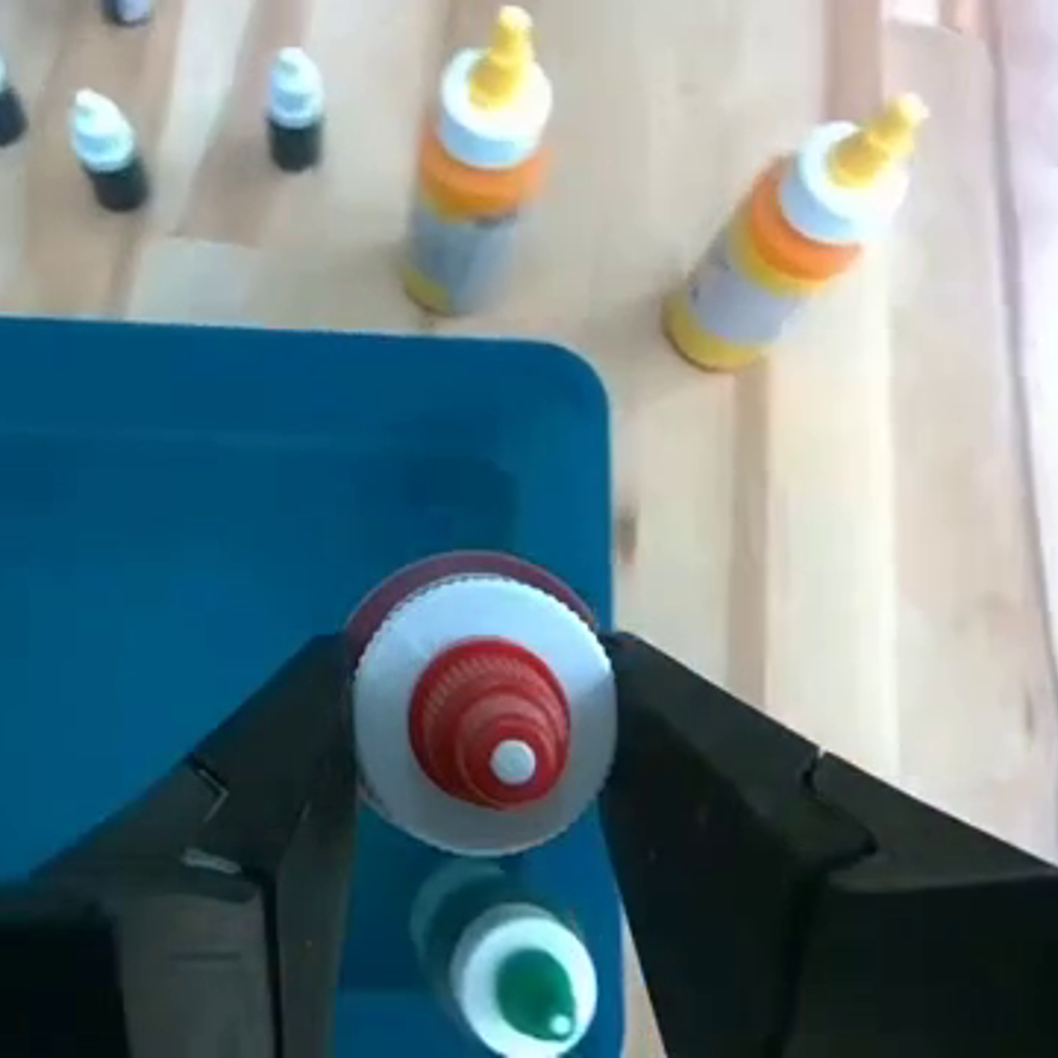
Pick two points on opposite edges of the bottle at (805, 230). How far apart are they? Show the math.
Actual size: about 3.4 cm
Edge pixels: (756, 181), (843, 268)
Size in the image = sqrt((843 - 756)^2 + (268 - 181)^2) = 123 px
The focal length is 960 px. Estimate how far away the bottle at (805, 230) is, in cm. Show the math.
Distance from the camera = focal length * actual size / size in the image = 960 * 3.4 / 123 = 26.5 cm
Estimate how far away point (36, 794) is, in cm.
28.1
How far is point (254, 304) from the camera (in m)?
0.321
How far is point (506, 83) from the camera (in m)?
0.236
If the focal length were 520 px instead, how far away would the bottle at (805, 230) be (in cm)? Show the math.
Distance from the camera = focal length * actual size / size in the image = 520 * 3.4 / 123 = 14.4 cm
